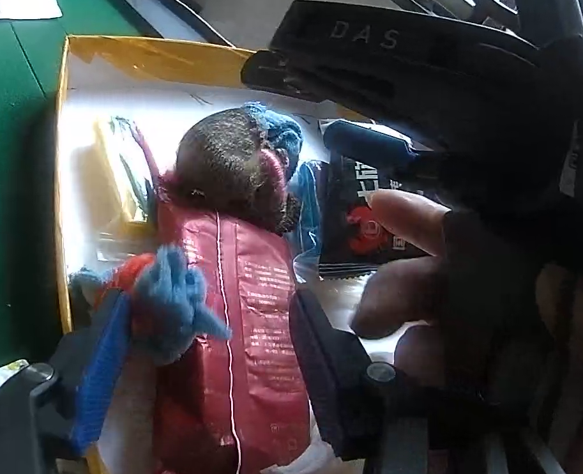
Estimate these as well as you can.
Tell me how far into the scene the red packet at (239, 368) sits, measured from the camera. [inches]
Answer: 6.1 in
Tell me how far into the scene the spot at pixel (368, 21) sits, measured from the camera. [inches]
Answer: 3.7 in
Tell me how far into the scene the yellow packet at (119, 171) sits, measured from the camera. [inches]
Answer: 7.6 in
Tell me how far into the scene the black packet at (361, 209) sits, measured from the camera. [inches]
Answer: 8.8 in
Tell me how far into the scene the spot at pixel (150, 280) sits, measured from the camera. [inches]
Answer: 4.8 in
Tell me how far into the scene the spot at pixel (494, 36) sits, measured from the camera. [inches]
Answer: 2.9 in
